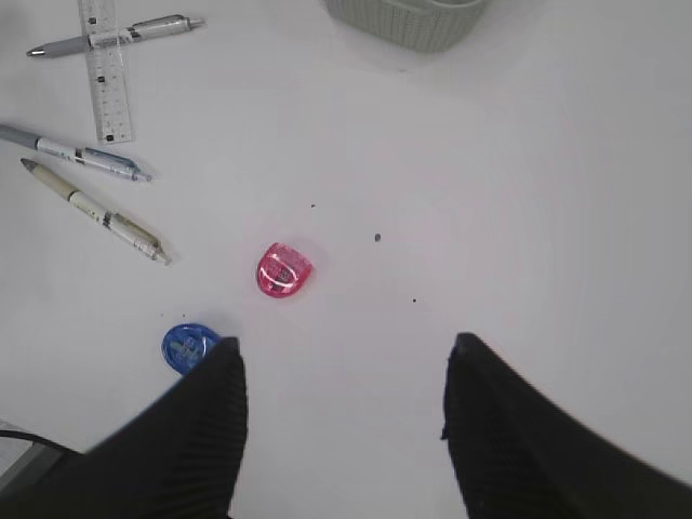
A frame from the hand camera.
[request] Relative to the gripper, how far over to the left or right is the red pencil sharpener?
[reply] left 0.040 meters
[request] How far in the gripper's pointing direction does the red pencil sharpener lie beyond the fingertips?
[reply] approximately 0.261 meters
